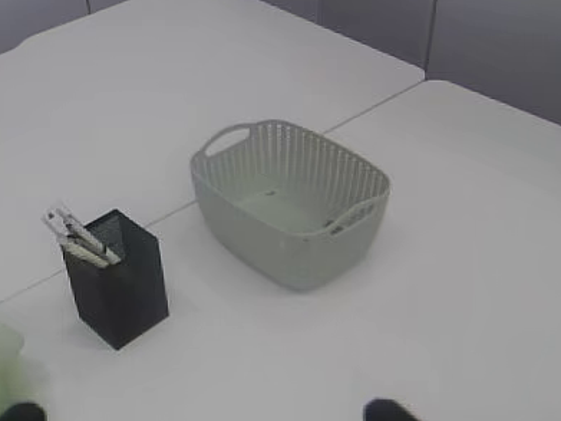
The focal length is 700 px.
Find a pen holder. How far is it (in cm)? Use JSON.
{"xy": [119, 296], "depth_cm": 68.7}
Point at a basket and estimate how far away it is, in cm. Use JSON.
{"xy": [289, 199], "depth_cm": 88.5}
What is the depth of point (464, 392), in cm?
65.2
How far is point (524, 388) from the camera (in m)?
0.65
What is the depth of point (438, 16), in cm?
127.9
